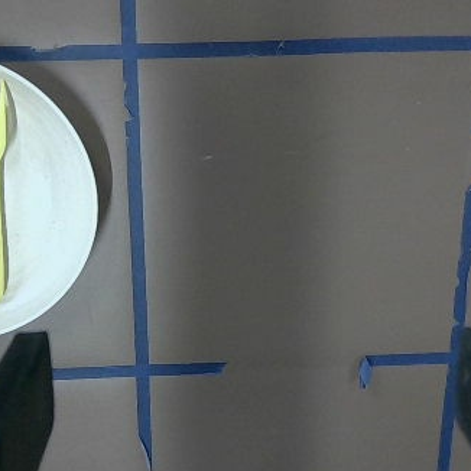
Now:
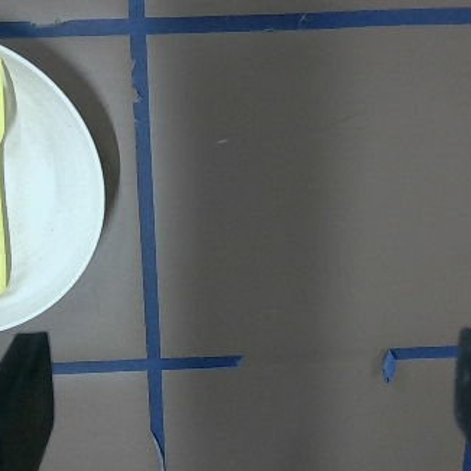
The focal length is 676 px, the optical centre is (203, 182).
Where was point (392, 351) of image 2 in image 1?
[367, 358]
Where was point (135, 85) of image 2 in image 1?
[127, 105]
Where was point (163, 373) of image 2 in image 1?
[151, 379]
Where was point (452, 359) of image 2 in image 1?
[425, 365]
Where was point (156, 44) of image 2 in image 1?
[147, 67]
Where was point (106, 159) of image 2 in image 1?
[99, 173]
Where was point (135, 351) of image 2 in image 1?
[124, 357]
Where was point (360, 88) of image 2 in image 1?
[334, 109]
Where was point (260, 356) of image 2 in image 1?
[243, 362]
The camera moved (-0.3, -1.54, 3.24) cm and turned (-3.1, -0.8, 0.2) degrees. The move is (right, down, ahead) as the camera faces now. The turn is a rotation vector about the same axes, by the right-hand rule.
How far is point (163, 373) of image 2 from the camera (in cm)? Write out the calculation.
Match in image 1: (151, 379)
Lens distortion: small
Without the rotation = (151, 379) rotated by (3.1, 0.8, -0.2) degrees = (162, 340)
Disparity in y = 340 − 373 = -33 px
Pixels from centre = 340 − 182 = 158 px
Depth = (focal length × move down − pixels from centre × move ahead) ÷ disparity = (676 × (-1.54) − 158 × 3.24) ÷ (-33) = (-1041.04 − 511.92) ÷ (-33) = -1552.96 ÷ (-33) = 47.1 cm
